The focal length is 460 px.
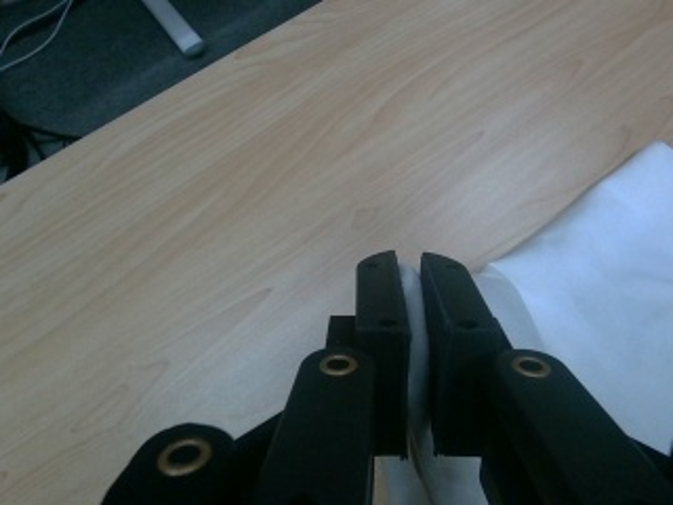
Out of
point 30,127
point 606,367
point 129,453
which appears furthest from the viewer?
point 30,127

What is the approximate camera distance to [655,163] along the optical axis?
10.42 inches

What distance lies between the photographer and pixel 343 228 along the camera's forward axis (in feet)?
0.952

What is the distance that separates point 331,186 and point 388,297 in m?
0.224

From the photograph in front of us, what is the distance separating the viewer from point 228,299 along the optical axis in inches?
11.04

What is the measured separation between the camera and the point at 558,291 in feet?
0.818

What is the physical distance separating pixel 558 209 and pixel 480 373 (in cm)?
23.4

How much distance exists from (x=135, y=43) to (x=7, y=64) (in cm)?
43.6

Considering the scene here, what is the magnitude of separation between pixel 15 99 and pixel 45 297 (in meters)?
1.500

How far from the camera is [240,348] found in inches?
10.47

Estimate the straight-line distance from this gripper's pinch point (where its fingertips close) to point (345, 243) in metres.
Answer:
0.173

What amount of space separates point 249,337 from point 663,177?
0.868 ft

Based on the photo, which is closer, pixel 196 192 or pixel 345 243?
pixel 345 243

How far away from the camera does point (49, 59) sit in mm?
1519

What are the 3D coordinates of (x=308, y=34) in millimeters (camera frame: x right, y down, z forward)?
(-23, -177, 372)

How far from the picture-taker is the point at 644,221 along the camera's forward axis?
25.7 centimetres

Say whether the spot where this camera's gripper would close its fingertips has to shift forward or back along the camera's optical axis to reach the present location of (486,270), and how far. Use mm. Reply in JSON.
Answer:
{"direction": "forward", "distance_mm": 149}

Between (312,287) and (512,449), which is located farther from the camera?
(312,287)

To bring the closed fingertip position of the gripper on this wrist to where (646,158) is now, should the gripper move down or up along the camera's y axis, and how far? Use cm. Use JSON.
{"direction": "up", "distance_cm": 6.5}

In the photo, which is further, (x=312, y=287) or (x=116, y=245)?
(x=116, y=245)

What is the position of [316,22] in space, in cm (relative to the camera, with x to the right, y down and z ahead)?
(-1.6, -19.0, 37.8)

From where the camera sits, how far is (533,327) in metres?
0.242

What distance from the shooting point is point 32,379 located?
10.92 inches

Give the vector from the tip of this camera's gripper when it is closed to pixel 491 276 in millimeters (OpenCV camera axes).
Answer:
(73, 6, 146)

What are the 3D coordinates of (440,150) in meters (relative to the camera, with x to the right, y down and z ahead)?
(0.071, -0.069, 0.305)

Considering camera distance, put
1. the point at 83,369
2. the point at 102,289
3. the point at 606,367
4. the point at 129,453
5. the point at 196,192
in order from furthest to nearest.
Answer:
1. the point at 196,192
2. the point at 102,289
3. the point at 83,369
4. the point at 129,453
5. the point at 606,367
